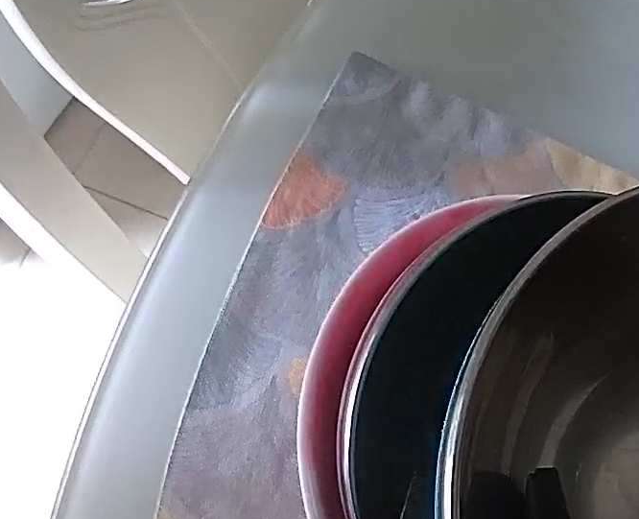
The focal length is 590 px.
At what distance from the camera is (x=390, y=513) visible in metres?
0.096

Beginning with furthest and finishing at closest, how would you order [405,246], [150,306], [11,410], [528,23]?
[11,410] → [528,23] → [150,306] → [405,246]

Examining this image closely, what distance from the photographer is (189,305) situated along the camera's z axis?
175mm

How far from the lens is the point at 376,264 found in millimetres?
125

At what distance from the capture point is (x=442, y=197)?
7.78 inches

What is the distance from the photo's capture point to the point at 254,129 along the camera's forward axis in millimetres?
201

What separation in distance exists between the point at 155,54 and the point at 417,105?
11.9 cm

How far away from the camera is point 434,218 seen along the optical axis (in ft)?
0.430

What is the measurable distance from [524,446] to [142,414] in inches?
4.16

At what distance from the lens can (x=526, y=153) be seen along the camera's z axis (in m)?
0.209

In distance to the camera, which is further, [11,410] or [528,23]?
[11,410]

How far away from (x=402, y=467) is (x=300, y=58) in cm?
16.3

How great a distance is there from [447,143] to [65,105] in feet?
3.035

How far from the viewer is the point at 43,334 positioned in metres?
0.827

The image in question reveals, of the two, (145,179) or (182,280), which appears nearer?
(182,280)

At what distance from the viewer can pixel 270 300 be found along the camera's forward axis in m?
0.177

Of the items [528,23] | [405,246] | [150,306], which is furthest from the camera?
[528,23]

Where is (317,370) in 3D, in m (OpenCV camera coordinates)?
(-0.001, 0.021, 0.114)

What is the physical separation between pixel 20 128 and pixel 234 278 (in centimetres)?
9.3

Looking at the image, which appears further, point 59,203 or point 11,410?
point 11,410

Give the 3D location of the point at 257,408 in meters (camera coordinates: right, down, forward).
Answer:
(-0.019, 0.041, 0.163)

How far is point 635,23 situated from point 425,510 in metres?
0.276

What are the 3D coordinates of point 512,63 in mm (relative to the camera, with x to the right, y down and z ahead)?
(76, -84, 228)
